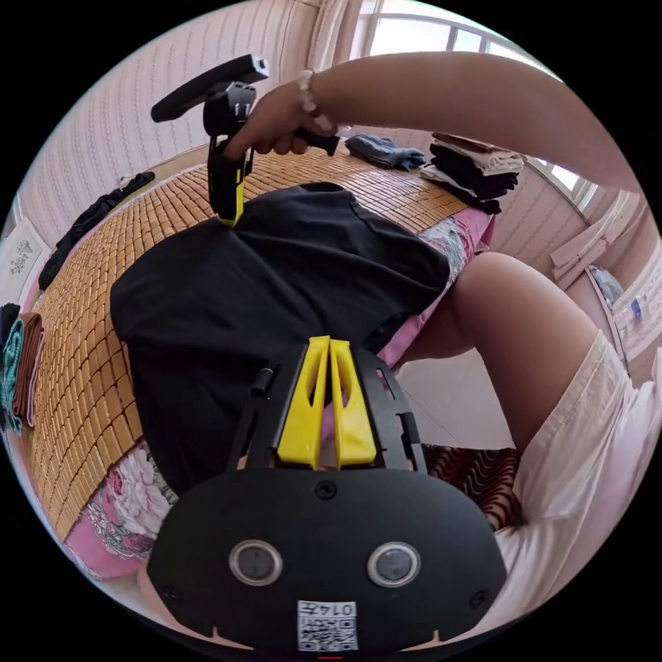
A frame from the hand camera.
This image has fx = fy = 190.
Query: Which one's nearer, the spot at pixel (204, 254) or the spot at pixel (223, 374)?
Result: The spot at pixel (223, 374)
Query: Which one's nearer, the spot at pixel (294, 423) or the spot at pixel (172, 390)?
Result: The spot at pixel (294, 423)
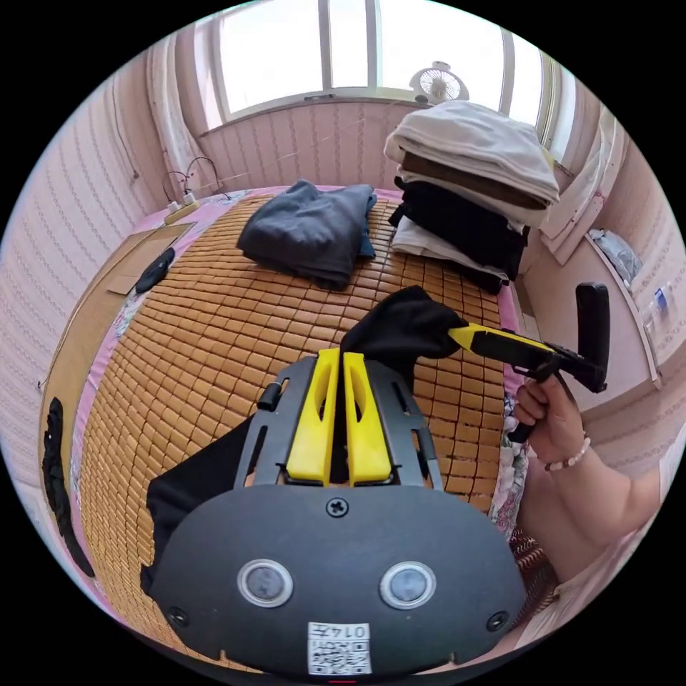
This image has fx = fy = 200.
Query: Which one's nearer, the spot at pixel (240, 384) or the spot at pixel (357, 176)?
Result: The spot at pixel (240, 384)
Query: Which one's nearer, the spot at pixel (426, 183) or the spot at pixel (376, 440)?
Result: The spot at pixel (376, 440)
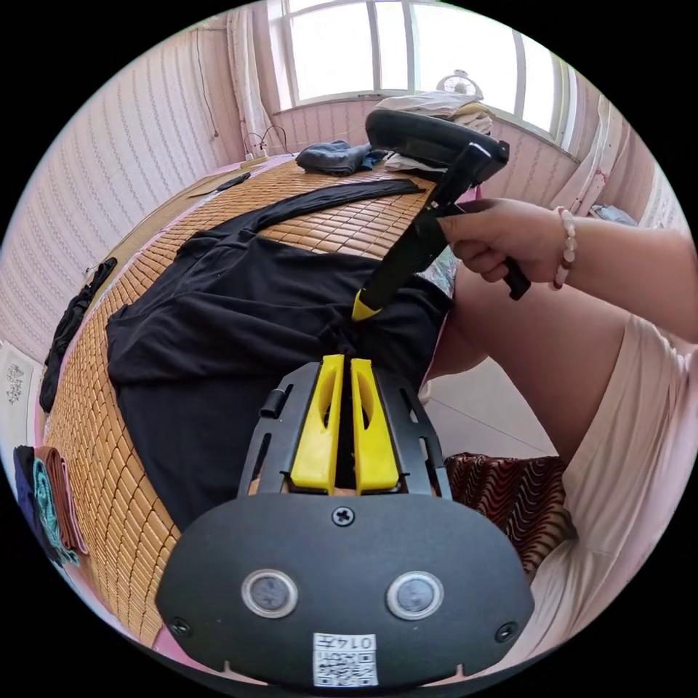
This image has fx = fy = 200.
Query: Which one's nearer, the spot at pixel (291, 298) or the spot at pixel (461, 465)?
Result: The spot at pixel (291, 298)
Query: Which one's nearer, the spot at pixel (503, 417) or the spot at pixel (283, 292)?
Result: The spot at pixel (283, 292)
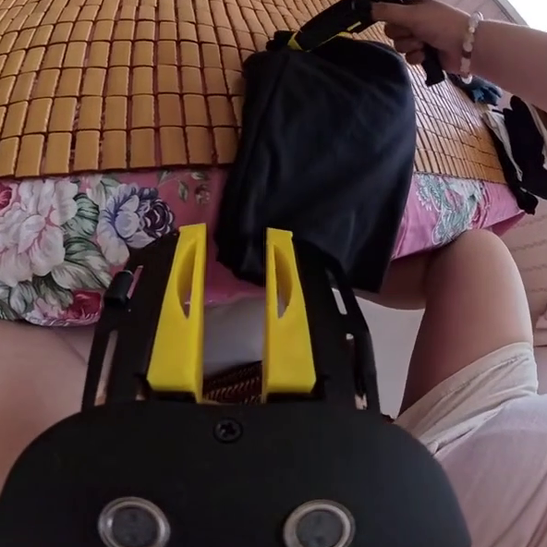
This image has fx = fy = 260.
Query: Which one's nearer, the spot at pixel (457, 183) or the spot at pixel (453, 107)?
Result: The spot at pixel (457, 183)
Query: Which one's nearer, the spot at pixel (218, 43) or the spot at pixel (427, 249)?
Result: The spot at pixel (218, 43)
